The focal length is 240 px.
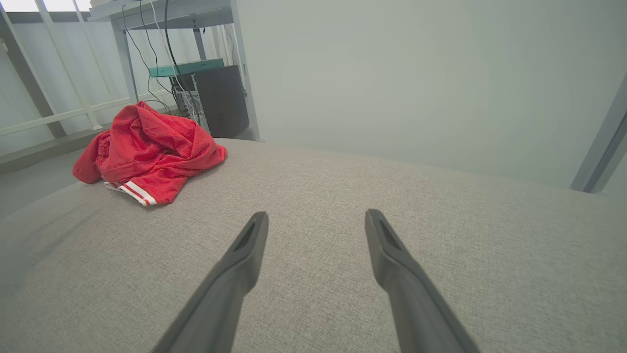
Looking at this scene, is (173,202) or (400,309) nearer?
(400,309)

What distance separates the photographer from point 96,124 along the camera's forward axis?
2110 mm

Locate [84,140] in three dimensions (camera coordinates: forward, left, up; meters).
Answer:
(1.939, 1.895, 0.467)

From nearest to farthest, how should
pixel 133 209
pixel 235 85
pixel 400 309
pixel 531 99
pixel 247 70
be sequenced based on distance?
pixel 400 309, pixel 133 209, pixel 531 99, pixel 247 70, pixel 235 85

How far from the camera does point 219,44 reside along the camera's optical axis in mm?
2958

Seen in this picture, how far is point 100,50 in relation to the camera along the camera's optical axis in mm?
2014

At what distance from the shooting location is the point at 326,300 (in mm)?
192

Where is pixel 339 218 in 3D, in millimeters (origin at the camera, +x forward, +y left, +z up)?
(273, -29, -25)

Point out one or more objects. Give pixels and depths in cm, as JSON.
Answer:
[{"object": "pale partition", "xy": [392, 73], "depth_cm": 63.2}]

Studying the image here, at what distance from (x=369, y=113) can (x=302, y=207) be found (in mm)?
522

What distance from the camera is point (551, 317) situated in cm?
16.5

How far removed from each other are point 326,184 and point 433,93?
18.09 inches

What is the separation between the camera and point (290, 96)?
0.82 metres

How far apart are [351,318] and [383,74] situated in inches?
25.35

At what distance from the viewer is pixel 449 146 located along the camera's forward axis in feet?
2.13

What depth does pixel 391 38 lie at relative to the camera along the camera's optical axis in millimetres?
594

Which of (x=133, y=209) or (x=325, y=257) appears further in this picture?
(x=133, y=209)

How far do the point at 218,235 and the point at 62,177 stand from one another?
1883 millimetres
